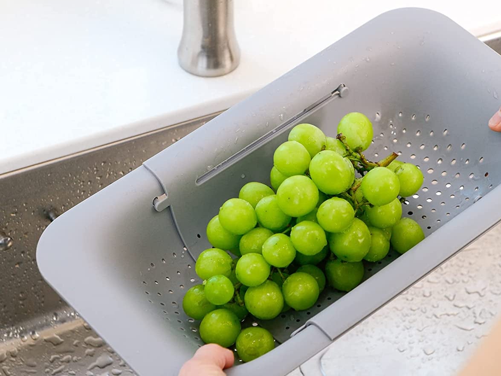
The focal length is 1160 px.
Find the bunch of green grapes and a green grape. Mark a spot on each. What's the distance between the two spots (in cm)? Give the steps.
Bunch of green grapes: pixel (301, 233), depth ≈ 71.7 cm
Green grape: pixel (351, 242), depth ≈ 72.2 cm
Offset in the image plane ≈ 3.2 cm
Depth offset = 72.2 − 71.7 = 0.5 cm
Distance = √(offset in the image plane² + depth offset²) = √(3.2² + 0.5²) = 3.2 cm
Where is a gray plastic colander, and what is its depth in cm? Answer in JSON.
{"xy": [236, 150], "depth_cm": 76.3}
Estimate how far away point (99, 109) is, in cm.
89.7
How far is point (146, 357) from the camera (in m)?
0.65
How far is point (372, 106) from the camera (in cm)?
82.9
